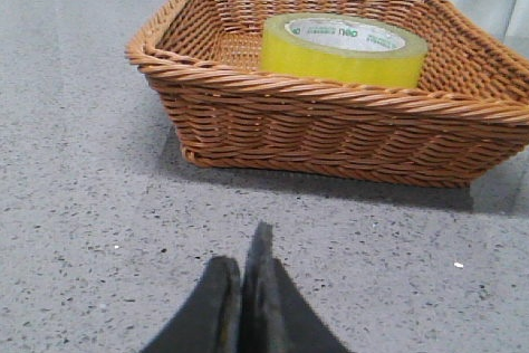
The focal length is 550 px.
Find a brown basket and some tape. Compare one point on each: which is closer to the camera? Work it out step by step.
Brown basket: pixel (483, 101), depth: about 27.0 cm
Tape: pixel (305, 45), depth: about 33.4 cm
Depths: 27.0 < 33.4
Closer to the camera: brown basket
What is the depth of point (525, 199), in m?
0.323
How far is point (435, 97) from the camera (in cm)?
26.7
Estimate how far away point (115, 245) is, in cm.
24.4
